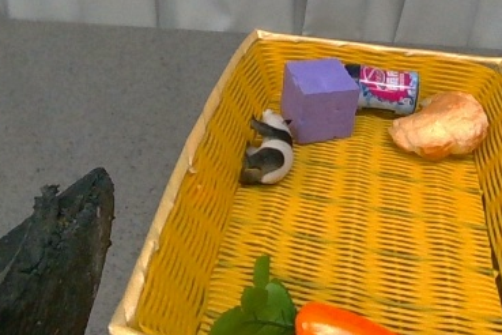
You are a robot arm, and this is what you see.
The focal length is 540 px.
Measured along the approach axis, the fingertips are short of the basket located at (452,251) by 233 mm.
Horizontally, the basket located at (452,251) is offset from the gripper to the right.
